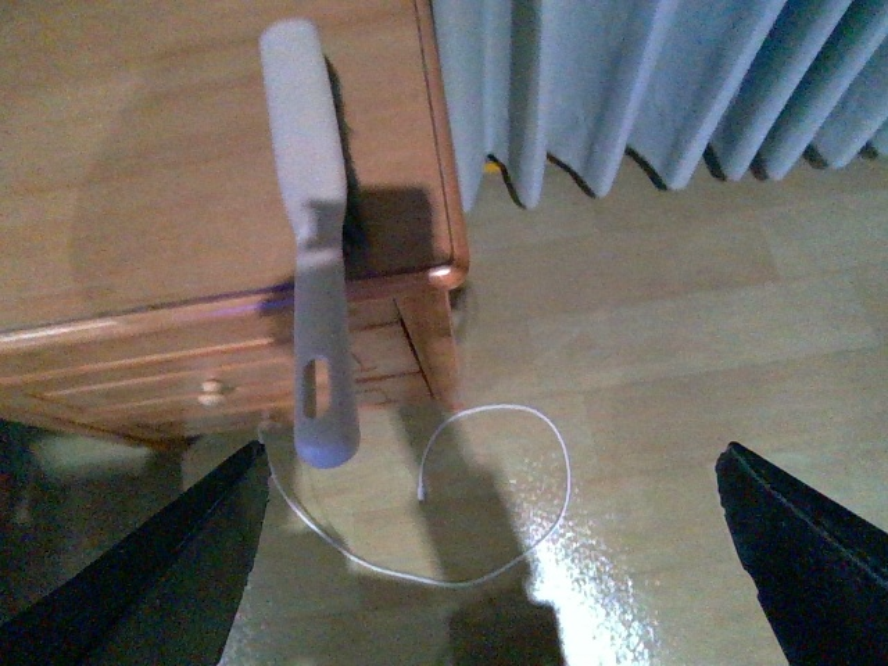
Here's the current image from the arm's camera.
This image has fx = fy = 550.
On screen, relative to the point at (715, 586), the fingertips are higher.
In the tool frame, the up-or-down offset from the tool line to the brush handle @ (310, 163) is 0.3 centimeters up.
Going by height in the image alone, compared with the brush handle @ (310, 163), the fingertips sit lower.
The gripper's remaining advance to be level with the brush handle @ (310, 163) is 23.0 centimeters.
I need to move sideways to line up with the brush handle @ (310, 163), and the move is 8.1 centimeters left.
